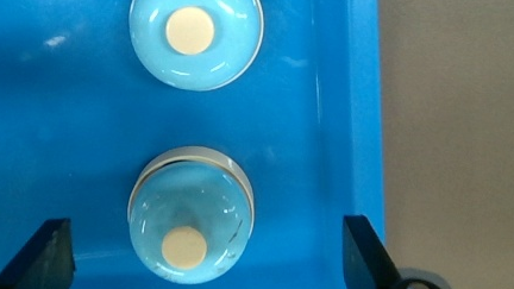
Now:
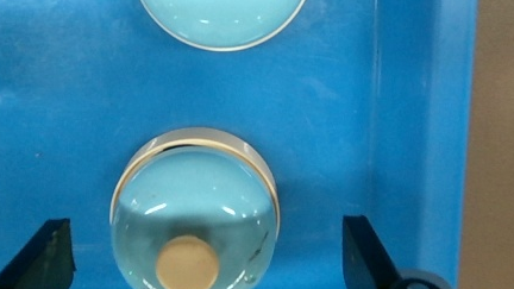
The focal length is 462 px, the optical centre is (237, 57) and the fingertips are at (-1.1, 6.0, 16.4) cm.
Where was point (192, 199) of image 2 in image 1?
[186, 200]
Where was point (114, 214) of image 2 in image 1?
[131, 214]
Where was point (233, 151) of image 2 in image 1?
[215, 163]
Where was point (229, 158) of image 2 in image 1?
[212, 168]
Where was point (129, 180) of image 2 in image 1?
[140, 188]
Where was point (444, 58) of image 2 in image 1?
[359, 92]
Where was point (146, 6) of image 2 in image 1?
[144, 63]
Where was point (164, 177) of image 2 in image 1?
[165, 185]
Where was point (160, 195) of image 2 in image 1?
[162, 198]
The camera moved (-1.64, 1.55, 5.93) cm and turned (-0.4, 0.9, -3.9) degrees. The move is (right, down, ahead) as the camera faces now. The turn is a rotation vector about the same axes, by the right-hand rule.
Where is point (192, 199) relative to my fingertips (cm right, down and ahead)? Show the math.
Same point in image 1: (186, 200)
Lens distortion: small
With the camera's turn undone = (186, 200) rotated by (0.4, -0.9, 3.9) degrees = (169, 193)
Shift in x = 169 - 192 = -23 px
Pixels from centre = 169 - 237 = -68 px
Depth = (focal length · move right - pixels from centre · move ahead) / shift = (462 · (-1.64) - (-68) · 5.93) / (-23) = (-757.68 - (-403.24)) / (-23) = -354.44 / (-23) = 15.4 cm
Right of the camera = (x - centre x) · depth / focal length = (192 - 237) · 15.4 / 462 = -1.5 cm
Down from the camera = (y - centre y) · depth / focal length = (199 - 57) · 15.4 / 462 = 4.7 cm
Offset = (right, down, depth) - fingertips = (-1.5, 4.7, 15.4) - (-1.1, 6.0, 16.4) = (-0.4, -1.3, -1.0) cm
Between the fingers? maybe
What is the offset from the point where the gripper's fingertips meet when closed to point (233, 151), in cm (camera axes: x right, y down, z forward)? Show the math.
Same point in image 1: (215, 163)
Lens distortion: small
With the camera's turn undone = (215, 163) rotated by (0.4, -0.9, 3.9) degrees = (201, 158)
Shift in x = 201 - 233 = -32 px
Pixels from centre = 201 - 237 = -36 px
Depth = (focal length · move right - pixels from centre · move ahead) / shift = (462 · (-1.64) - (-36) · 5.93) / (-32) = (-757.68 - (-213.48)) / (-32) = -544.2 / (-32) = 17.0 cm
Right of the camera = (x - centre x) · depth / focal length = (233 - 237) · 17.0 / 462 = -0.1 cm
Down from the camera = (y - centre y) · depth / focal length = (151 - 57) · 17.0 / 462 = 3.5 cm
Offset = (right, down, depth) - fingertips = (-0.1, 3.5, 17.0) - (-1.1, 6.0, 16.4) = (1.0, -2.5, 0.6) cm
Between the fingers? no
